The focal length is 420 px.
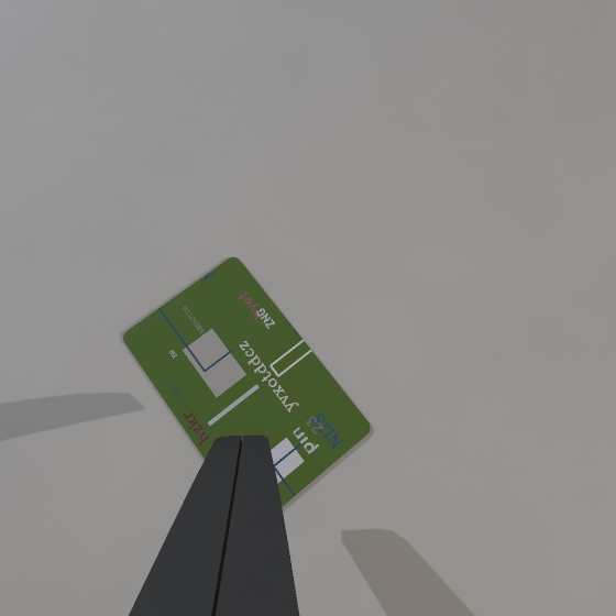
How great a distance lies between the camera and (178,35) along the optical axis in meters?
0.20

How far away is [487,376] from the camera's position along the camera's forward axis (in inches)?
6.17

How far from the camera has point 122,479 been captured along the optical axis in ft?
0.48

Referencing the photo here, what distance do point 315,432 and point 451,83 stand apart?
16.5 cm

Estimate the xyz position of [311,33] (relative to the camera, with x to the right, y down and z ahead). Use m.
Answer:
(0.002, -0.129, 0.196)

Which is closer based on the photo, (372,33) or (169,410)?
(169,410)

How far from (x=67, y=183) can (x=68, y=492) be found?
0.12 metres

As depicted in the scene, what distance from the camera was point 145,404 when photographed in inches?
6.05

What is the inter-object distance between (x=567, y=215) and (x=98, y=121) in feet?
0.67

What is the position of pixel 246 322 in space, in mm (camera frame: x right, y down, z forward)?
(-23, 6, 161)

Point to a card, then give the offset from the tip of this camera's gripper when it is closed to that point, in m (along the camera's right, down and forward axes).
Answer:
[245, 375], offset (-0.003, -0.016, 0.027)

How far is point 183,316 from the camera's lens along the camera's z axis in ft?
0.53

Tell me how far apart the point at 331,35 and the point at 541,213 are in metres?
0.13

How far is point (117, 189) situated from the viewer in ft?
0.58

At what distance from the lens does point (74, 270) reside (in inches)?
6.56

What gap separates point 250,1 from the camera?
0.659 ft

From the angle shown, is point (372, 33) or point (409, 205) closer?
point (409, 205)

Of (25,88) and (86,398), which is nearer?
(86,398)
